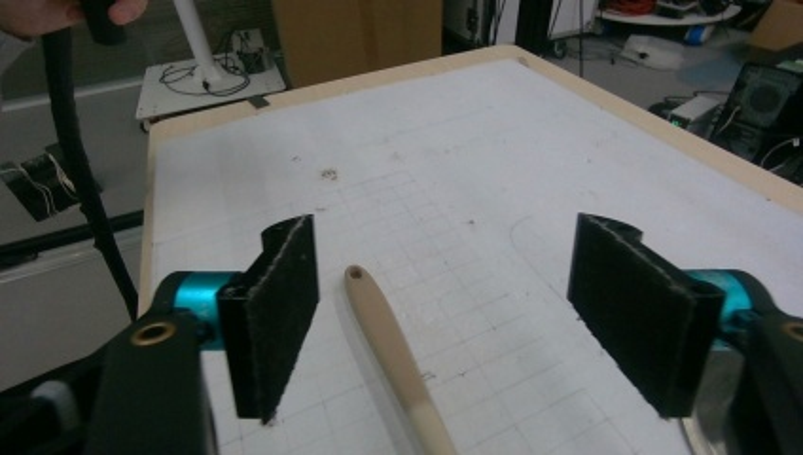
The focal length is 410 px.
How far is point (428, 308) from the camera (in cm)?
29.0
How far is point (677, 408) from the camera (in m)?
0.07
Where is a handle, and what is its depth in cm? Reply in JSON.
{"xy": [366, 298], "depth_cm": 27.9}
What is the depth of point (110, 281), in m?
1.22
